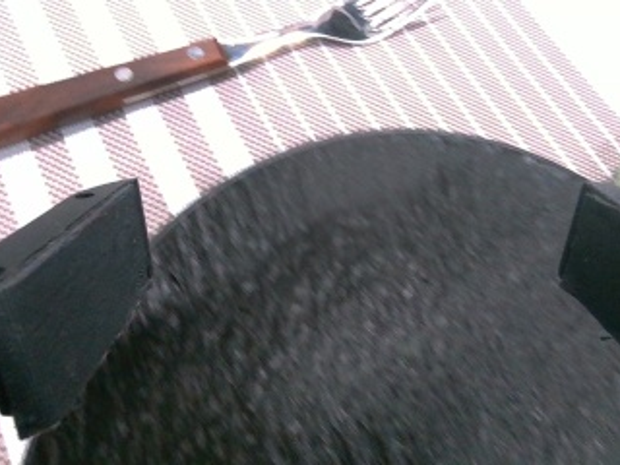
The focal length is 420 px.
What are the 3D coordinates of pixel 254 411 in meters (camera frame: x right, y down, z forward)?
(-0.016, 0.051, 0.121)

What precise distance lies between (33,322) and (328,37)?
0.511ft

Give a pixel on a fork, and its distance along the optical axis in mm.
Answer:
(157, 74), 151 mm

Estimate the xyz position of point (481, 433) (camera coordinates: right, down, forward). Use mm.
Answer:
(51, 60, 122)

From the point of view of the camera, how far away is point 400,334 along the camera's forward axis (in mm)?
131

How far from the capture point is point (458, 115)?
0.551 feet

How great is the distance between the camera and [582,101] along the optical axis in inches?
6.96

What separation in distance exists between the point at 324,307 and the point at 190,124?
0.269ft

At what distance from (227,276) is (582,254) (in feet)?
0.301

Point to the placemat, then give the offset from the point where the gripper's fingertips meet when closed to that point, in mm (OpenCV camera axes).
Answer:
(498,88), offset (71, -57, 67)

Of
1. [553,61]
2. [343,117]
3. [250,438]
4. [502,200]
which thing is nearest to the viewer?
[250,438]

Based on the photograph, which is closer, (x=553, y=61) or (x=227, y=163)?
(x=227, y=163)

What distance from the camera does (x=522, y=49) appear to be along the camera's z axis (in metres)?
0.184

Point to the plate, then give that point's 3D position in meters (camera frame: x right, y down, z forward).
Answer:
(382, 310), at (0.023, 0.025, 0.133)

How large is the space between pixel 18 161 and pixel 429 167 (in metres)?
0.137

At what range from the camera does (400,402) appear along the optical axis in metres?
0.125

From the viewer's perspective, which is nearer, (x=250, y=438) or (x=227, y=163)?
(x=250, y=438)

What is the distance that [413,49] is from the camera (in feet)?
0.582

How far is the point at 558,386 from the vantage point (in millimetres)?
126

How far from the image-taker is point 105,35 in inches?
6.50
